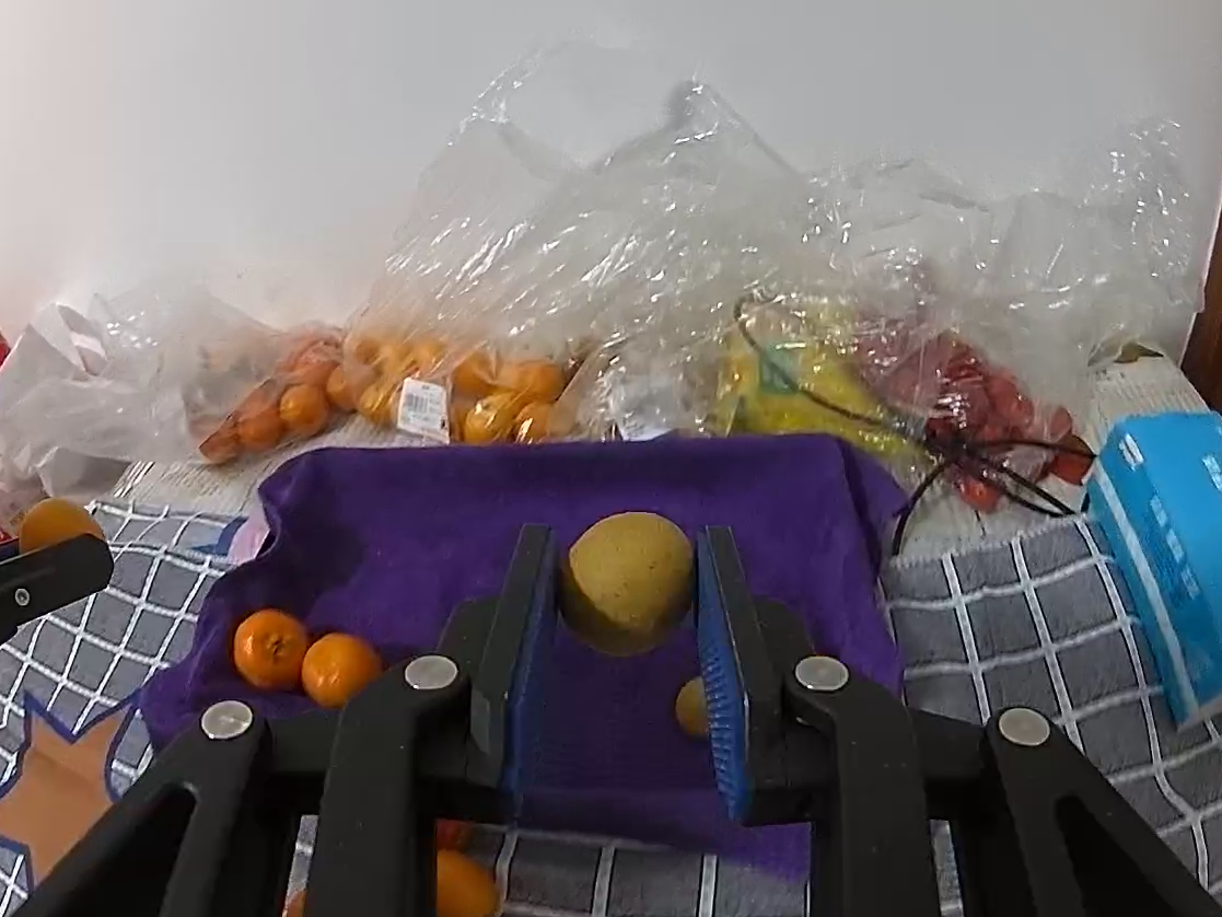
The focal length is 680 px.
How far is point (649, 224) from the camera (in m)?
0.41
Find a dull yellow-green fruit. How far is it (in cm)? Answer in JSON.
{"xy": [626, 579], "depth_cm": 11.0}
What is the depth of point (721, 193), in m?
0.40
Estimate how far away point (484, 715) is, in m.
0.07
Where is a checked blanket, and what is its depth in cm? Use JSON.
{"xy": [1051, 615], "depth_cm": 27.1}
